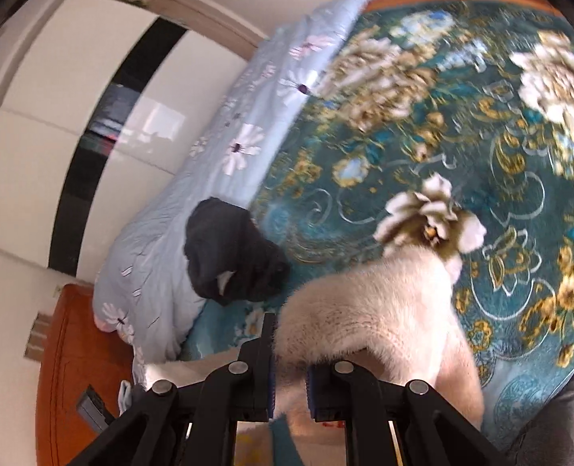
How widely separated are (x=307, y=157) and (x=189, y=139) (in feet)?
4.176

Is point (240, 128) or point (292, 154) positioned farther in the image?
point (240, 128)

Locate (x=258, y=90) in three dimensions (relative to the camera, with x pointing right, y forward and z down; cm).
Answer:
(-10.6, 80.8, -54.0)

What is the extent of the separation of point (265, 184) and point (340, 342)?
0.603 meters

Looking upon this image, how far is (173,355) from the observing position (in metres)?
0.725

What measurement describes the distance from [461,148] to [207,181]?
31.82 inches

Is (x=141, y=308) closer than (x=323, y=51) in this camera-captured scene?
No

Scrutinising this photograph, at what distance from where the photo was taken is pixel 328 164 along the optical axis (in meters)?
0.496

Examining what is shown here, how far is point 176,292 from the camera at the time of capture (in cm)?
75.3

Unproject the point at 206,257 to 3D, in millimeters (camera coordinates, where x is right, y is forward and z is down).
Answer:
(-177, 516, 52)

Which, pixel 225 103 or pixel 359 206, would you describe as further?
pixel 225 103

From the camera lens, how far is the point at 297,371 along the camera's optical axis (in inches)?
3.23

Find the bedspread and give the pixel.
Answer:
[508, 162]

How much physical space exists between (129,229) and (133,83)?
9.007ft

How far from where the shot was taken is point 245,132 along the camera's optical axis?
745 mm

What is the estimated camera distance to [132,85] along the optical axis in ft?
7.803

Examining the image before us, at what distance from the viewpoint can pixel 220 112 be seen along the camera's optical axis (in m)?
1.160

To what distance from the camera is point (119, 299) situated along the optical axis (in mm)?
984
